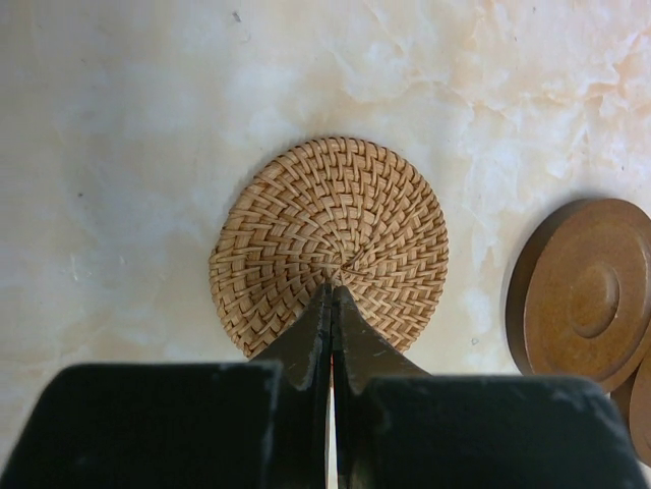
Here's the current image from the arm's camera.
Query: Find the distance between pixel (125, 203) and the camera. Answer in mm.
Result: 130 millimetres
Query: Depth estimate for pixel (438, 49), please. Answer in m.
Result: 0.165 metres
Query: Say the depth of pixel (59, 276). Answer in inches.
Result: 5.0 inches
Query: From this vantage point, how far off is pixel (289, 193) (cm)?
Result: 14.4 centimetres
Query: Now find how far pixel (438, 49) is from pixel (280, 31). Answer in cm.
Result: 6.8 centimetres
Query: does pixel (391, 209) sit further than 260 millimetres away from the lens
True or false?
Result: false
